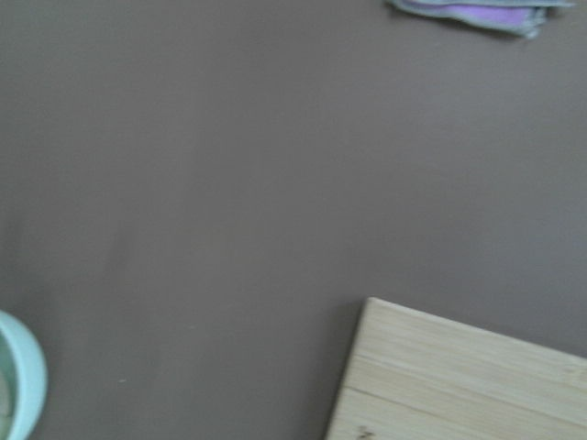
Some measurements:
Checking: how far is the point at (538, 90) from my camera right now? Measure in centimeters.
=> 32.8
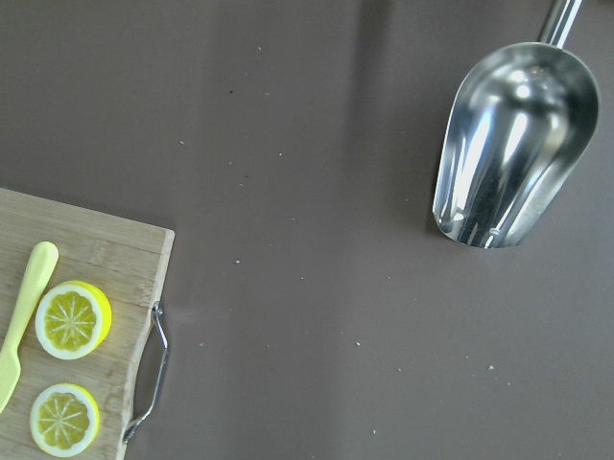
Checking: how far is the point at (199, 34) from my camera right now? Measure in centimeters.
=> 38.3
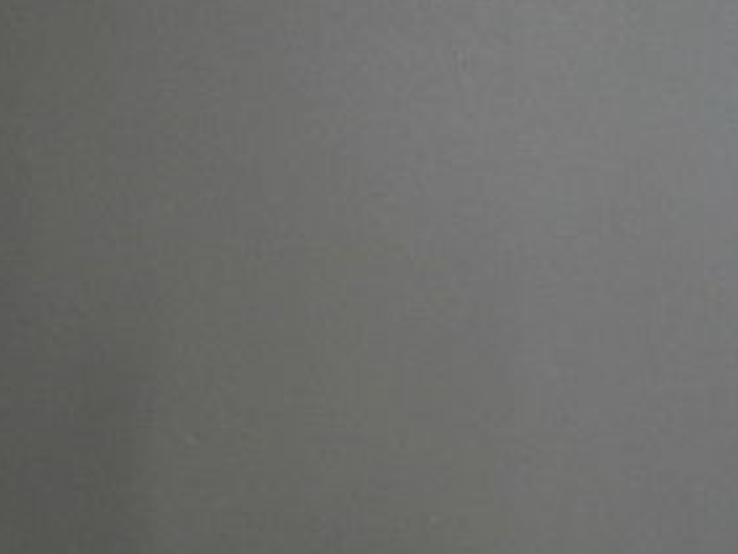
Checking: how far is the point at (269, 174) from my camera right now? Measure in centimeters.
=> 29.7
